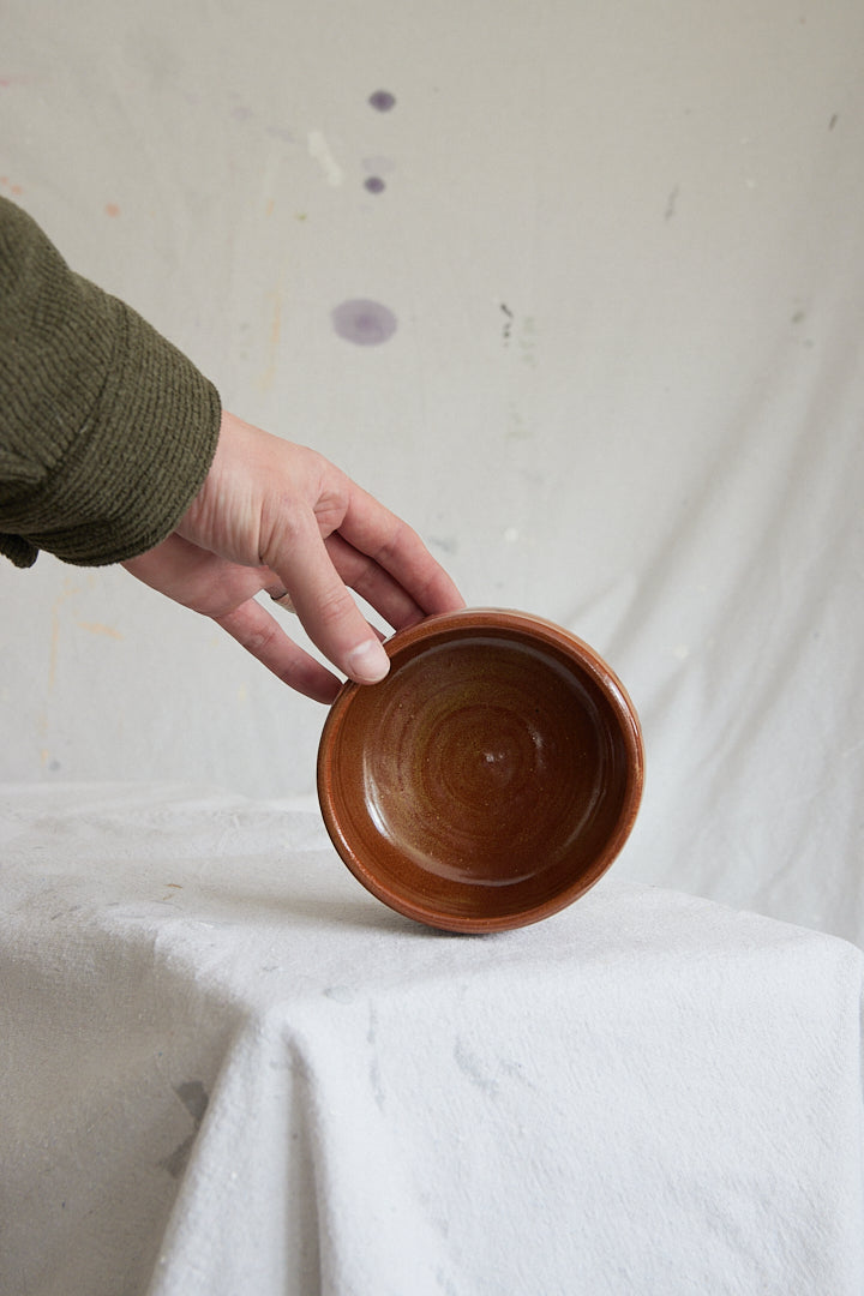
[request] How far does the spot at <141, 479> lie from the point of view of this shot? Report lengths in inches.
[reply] 28.6
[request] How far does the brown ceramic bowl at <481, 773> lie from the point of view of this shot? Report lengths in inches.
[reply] 31.6
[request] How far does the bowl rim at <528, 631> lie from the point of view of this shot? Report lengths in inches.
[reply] 30.0
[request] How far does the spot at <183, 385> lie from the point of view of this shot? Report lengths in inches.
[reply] 29.0
